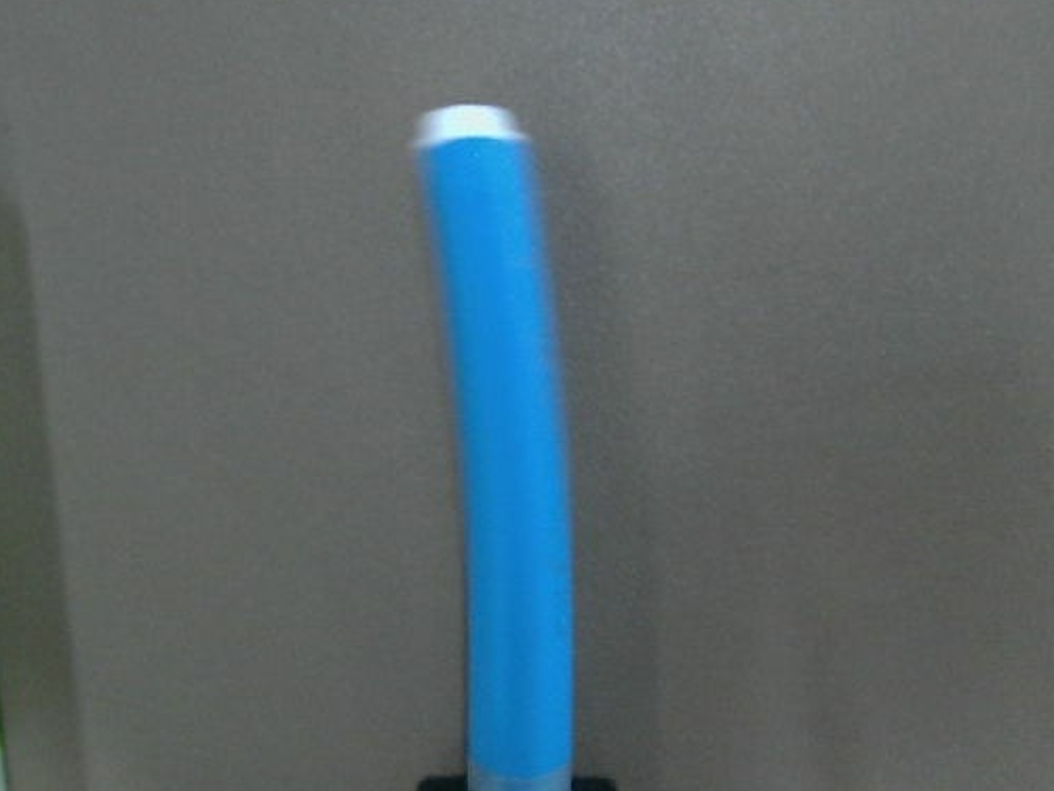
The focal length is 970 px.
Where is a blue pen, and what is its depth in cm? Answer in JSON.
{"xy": [475, 155], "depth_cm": 14.6}
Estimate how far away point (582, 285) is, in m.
0.16
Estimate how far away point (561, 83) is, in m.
0.16
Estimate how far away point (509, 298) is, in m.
0.14
